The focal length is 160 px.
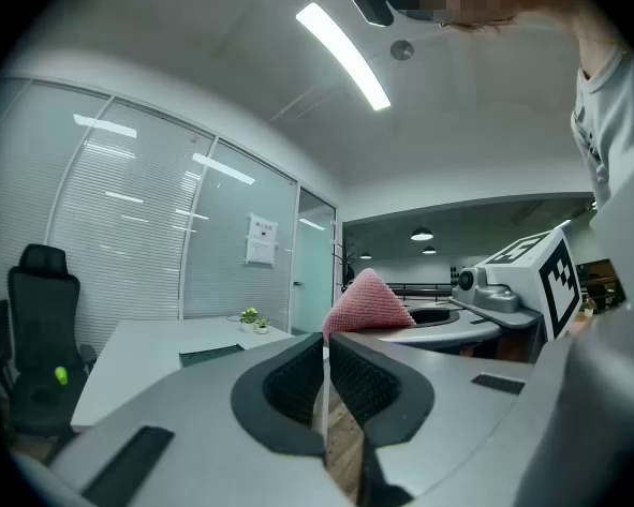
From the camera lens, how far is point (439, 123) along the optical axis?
1.741 m

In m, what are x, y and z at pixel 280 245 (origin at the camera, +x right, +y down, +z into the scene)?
(-0.377, -0.078, 1.650)

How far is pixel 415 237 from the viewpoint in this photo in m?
3.071

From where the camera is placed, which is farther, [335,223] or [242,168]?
[335,223]

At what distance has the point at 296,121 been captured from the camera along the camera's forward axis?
74.16 inches

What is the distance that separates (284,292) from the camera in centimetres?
166.0

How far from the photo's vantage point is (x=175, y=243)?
0.929 meters

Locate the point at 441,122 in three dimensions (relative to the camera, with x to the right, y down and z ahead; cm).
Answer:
(192.9, -206.5, 171.4)

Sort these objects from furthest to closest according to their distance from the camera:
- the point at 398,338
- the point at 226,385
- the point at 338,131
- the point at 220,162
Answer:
1. the point at 338,131
2. the point at 220,162
3. the point at 398,338
4. the point at 226,385

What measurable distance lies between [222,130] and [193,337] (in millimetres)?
1644

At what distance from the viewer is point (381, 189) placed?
2.276 meters

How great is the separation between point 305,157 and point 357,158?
1125 mm

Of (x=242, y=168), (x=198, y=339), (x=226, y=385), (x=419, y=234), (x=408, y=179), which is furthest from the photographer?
(x=419, y=234)

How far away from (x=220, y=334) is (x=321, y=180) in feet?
7.180

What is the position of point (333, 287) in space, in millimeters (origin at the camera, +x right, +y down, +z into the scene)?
(239, 514, 2370)

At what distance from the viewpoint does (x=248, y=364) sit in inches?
2.41

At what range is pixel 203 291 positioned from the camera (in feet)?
3.511

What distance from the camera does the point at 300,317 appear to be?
1.903m

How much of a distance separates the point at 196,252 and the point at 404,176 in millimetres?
2659

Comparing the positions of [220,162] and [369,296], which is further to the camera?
[220,162]

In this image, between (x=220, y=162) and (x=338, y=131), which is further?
(x=338, y=131)

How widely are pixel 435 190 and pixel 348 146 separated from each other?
5.594 feet

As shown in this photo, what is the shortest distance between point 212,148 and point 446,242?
4.013 m
